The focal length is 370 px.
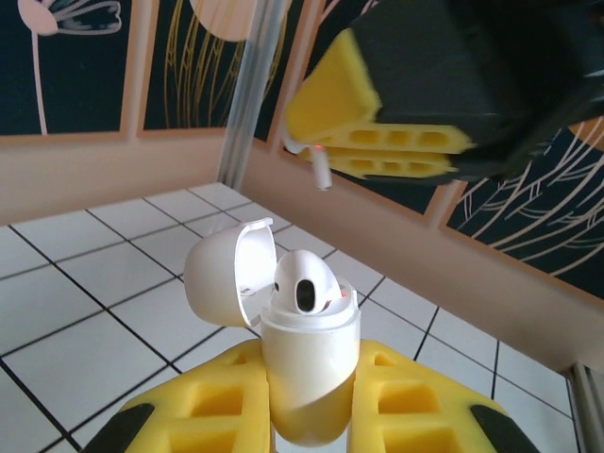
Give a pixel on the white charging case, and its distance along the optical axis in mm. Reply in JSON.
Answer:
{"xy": [311, 340], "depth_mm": 70}

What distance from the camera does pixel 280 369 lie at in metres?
0.073

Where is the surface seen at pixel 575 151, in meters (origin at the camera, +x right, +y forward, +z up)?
(0.400, 0.537, 0.112)

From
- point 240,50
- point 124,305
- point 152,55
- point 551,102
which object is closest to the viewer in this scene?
point 551,102

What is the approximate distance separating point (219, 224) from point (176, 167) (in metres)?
0.156

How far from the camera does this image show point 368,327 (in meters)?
0.515

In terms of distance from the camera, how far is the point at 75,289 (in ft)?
1.348

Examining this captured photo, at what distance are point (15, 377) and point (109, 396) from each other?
0.076m

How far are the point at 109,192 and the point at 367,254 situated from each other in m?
0.470

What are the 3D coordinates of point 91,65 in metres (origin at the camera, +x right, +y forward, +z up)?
(-0.273, 0.482, 0.213)

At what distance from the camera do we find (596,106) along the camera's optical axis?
117 mm

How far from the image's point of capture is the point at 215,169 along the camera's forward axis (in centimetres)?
80.5

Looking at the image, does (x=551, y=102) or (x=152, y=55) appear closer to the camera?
(x=551, y=102)

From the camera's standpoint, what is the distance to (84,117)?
506 millimetres

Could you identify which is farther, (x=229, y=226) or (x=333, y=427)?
(x=229, y=226)

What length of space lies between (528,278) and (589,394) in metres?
0.177

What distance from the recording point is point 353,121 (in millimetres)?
122

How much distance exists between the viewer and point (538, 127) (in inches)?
4.77
